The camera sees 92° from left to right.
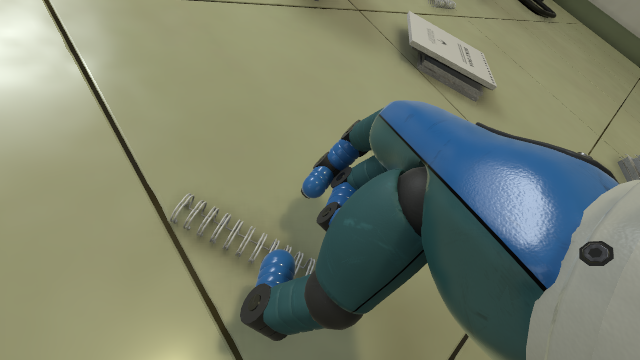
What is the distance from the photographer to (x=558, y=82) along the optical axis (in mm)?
757

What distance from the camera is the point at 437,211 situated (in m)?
0.07

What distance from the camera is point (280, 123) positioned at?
0.27 metres

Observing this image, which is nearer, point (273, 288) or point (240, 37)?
point (273, 288)

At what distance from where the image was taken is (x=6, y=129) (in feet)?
0.58

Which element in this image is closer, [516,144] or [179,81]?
[516,144]

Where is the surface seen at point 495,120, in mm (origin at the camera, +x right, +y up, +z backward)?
(265, 90, -468)

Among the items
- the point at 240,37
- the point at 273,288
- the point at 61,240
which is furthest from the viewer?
the point at 240,37

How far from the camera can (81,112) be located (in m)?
0.20

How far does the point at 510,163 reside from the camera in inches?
2.59

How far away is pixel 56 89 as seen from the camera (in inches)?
8.02

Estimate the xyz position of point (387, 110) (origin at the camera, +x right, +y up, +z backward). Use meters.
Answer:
(0.027, 0.028, -0.126)

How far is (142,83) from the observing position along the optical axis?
23.5 centimetres

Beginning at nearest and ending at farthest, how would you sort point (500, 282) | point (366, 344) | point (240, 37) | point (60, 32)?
point (500, 282) → point (366, 344) → point (60, 32) → point (240, 37)

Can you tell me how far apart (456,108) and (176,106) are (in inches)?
14.42

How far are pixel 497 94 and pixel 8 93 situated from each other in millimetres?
613

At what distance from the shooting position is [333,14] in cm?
44.9

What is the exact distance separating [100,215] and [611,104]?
1.18 m

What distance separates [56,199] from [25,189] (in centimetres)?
1.5

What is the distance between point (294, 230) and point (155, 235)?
0.281 feet

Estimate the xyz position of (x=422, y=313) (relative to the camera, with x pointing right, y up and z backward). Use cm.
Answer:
(7.3, -9.5, -21.9)

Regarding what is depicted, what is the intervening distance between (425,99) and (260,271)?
1.162 ft

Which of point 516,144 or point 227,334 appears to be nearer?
point 516,144
